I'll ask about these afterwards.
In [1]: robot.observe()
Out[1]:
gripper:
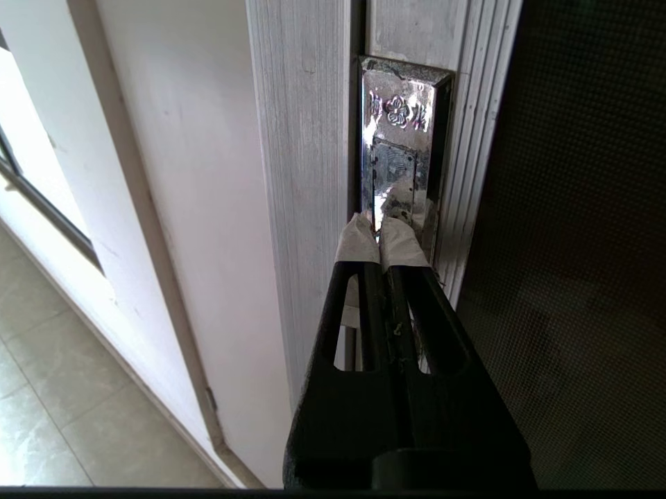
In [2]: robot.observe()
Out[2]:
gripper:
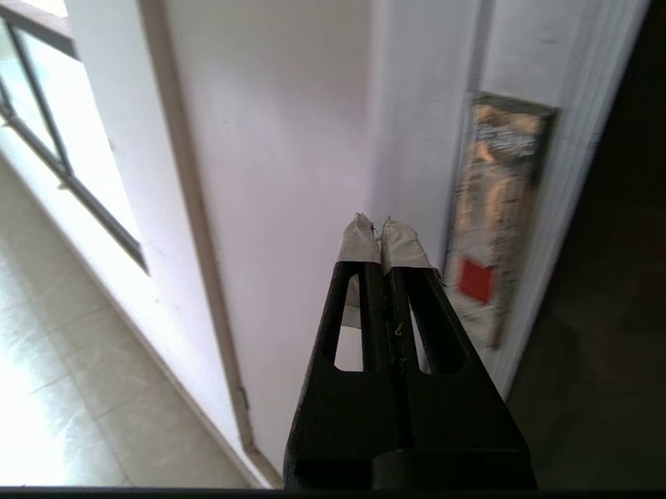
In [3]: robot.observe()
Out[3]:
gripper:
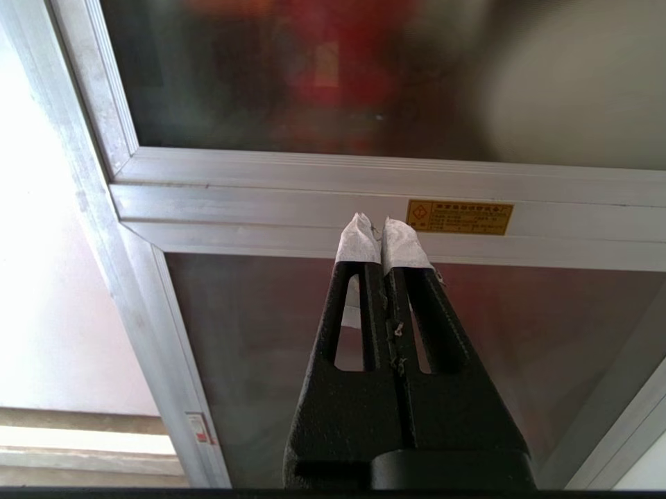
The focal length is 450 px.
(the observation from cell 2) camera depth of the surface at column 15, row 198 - 2.82 meters
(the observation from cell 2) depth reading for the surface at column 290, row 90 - 0.53 meters
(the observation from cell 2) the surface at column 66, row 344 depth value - 1.98 meters
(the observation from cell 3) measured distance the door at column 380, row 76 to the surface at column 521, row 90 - 0.11 meters
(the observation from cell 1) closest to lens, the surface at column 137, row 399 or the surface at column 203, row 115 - The surface at column 203, row 115
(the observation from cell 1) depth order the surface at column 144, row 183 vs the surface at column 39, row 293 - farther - The surface at column 39, row 293
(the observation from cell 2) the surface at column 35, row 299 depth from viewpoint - 2.18 meters
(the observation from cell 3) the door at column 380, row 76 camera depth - 0.33 meters
